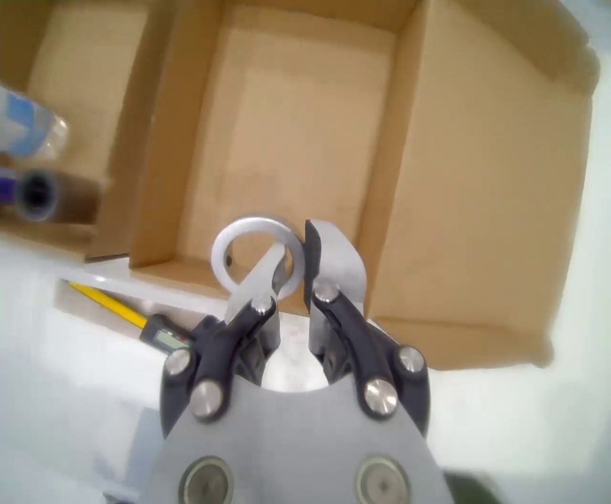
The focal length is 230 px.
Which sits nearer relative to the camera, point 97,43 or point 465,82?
point 465,82

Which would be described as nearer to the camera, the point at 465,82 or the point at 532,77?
the point at 465,82

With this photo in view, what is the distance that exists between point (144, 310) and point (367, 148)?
313mm

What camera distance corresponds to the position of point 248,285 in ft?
0.320

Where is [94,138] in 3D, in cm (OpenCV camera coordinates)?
(-23.6, -12.3, 25.3)

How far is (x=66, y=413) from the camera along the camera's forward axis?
27.2cm

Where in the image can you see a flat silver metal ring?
(223, 248)

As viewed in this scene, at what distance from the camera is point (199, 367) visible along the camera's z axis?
0.066 metres

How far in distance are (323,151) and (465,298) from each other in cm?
20.7

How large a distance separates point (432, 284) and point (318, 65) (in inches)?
10.14

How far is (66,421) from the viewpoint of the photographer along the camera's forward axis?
27.4 centimetres

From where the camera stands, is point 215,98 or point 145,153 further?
point 215,98

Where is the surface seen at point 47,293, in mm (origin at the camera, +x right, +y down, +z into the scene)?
(-308, 60, 264)

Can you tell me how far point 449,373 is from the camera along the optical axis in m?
0.267

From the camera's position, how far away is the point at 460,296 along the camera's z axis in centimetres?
21.1

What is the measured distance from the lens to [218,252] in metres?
0.129

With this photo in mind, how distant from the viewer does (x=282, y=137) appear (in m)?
0.252

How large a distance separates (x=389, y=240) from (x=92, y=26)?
42.1 cm
